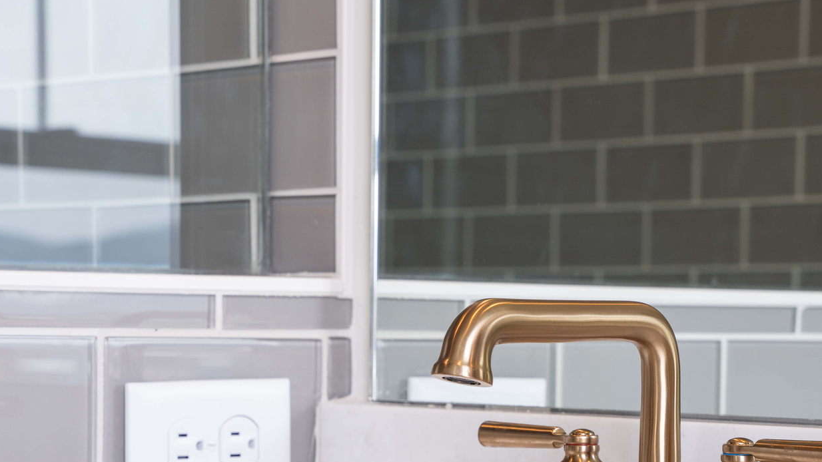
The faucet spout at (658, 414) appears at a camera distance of 1.08 meters.
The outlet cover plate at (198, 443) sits 1.22 meters from the camera.
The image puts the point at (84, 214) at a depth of 1.24 meters.
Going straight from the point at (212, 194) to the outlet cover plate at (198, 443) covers 0.16 meters.
